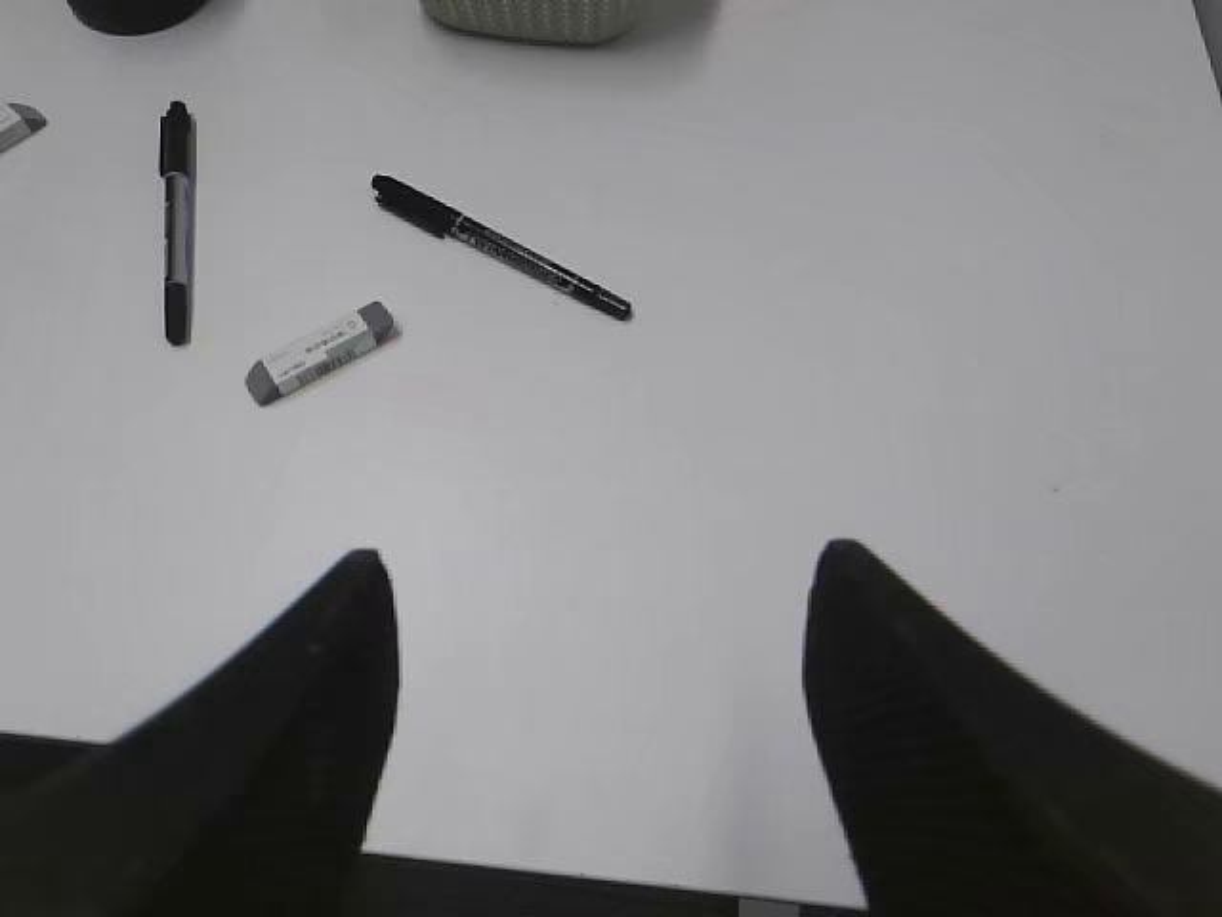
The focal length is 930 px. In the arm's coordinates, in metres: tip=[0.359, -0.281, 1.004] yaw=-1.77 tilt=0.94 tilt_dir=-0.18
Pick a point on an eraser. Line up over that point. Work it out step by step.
Eraser: pixel (316, 354)
Where the gripper would land: (617, 822)
Gap right in the picture ≈ -0.121 m
Gap up in the picture ≈ 0.180 m
Picture right, in the arm's axes = (cos(yaw), sin(yaw)) = (cos(-1.77), sin(-1.77)) = (-0.198, -0.980)
Picture up, in the arm's axes = (-sin(yaw), cos(yaw)) = (0.980, -0.198)
Move = gap right · picture right + gap up · picture up = -0.121 · (-0.198, -0.980) + 0.180 · (0.980, -0.198) = (0.200, 0.083) m
Goal = tip + move = (0.359, -0.281) + (0.200, 0.083) = (0.559, -0.198) m
Distance to move = √(0.200² + 0.083²) = 0.217 m
Lined up before moving (within 0.02 m)? 0.217 ≥ 0.02, so no
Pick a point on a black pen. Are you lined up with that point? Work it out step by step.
Black pen: pixel (401, 199)
Where the gripper would land: (617, 822)
Gap right in the picture ≈ -0.093 m
Gap up in the picture ≈ 0.265 m
Picture right, in the arm's axes = (cos(yaw), sin(yaw)) = (cos(-1.77), sin(-1.77)) = (-0.198, -0.980)
Picture up, in the arm's axes = (-sin(yaw), cos(yaw)) = (0.980, -0.198)
Move = gap right · picture right + gap up · picture up = -0.093 · (-0.198, -0.980) + 0.265 · (0.980, -0.198) = (0.278, 0.039) m
Goal = tip + move = (0.359, -0.281) + (0.278, 0.039) = (0.637, -0.242) m
Distance to move = √(0.278² + 0.039²) = 0.281 m
Lined up (within 0.02 m)? 0.281 ≥ 0.02, so no
